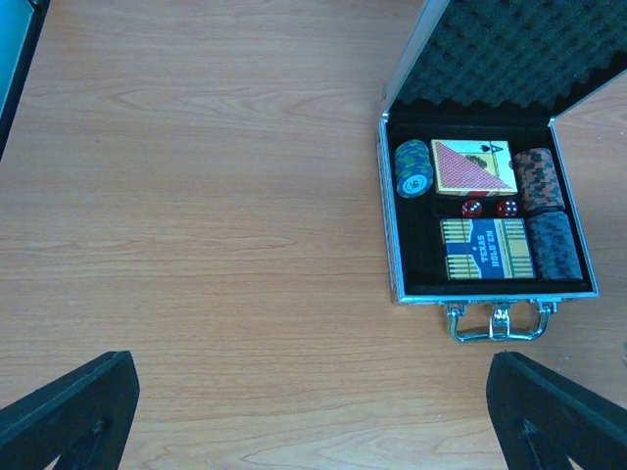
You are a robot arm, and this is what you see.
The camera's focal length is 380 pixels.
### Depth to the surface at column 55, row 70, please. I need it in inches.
roughly 18.1 in

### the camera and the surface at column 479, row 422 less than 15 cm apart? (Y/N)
N

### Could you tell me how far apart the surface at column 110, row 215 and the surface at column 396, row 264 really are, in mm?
roughly 302 mm

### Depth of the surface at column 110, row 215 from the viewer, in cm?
roughly 40.3 cm

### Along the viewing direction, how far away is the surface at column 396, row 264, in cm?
roughly 37.9 cm

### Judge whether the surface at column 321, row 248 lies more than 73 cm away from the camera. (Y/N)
N

